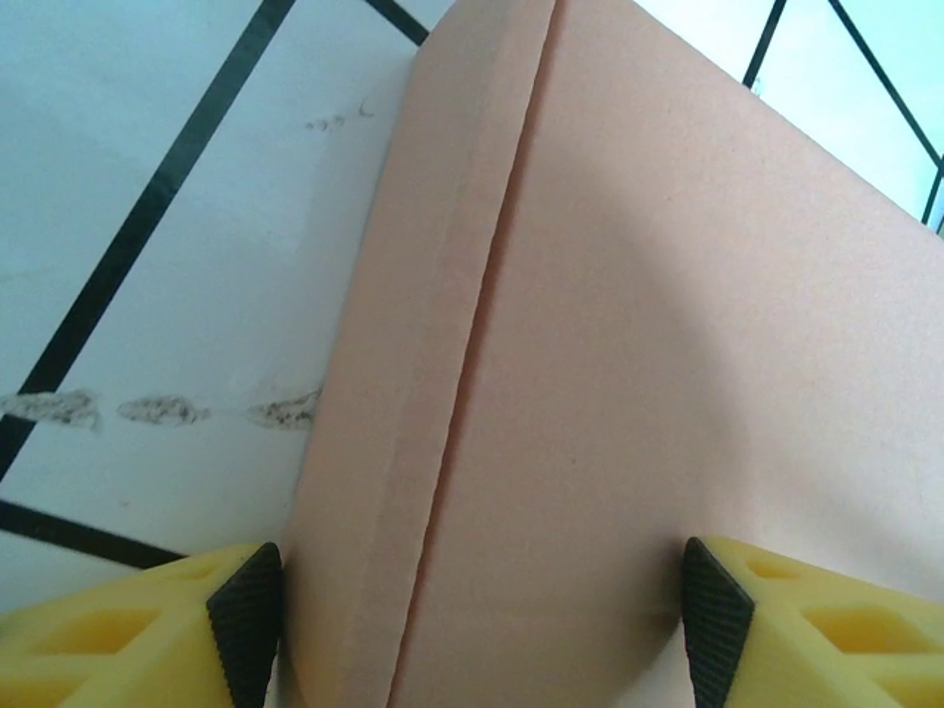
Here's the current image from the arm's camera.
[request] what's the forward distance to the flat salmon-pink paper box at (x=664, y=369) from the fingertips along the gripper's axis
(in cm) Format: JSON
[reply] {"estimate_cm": 1.0}
